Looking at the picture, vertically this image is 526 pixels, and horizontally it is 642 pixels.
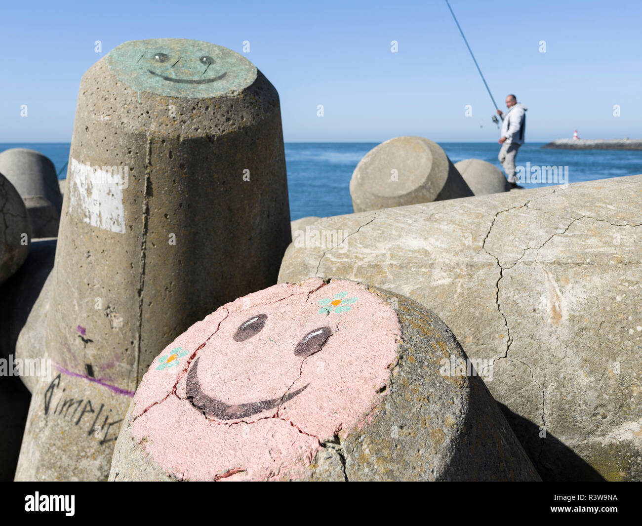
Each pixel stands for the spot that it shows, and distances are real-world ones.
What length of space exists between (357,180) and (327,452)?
13.1 ft

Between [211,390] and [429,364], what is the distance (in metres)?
0.77

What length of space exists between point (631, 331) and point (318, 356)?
1532 millimetres

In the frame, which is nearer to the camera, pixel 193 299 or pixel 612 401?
pixel 612 401

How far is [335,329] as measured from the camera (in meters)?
1.85

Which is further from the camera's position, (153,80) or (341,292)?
(153,80)

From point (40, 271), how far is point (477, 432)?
11.4 ft

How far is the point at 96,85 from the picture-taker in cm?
262

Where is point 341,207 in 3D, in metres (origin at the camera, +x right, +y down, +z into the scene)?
(0.83, -2.23, 20.39)

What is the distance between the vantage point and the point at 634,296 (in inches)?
91.8

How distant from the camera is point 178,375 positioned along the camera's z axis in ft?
6.48

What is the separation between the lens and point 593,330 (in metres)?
2.33

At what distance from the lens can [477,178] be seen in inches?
273

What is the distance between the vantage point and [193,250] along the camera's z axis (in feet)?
8.80

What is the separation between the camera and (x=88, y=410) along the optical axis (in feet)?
9.46

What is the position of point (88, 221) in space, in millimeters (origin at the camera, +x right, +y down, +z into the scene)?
(-1244, -224, 2703)

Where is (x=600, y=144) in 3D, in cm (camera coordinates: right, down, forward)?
(3473, -1465, 6281)

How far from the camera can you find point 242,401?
1.69m

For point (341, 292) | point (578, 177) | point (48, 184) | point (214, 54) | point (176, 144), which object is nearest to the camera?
point (341, 292)

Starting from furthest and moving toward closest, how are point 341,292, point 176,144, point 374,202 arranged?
point 374,202, point 176,144, point 341,292

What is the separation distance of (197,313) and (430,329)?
1.46 m

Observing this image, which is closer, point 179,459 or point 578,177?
point 179,459

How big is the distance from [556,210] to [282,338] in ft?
5.74
